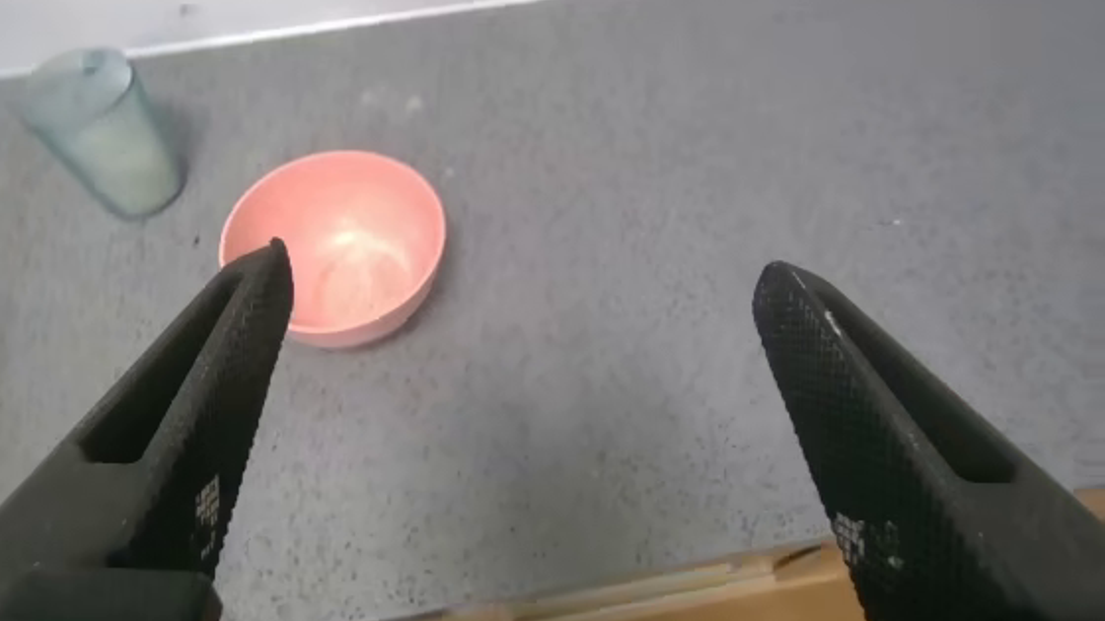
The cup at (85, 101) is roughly 79 millimetres across.
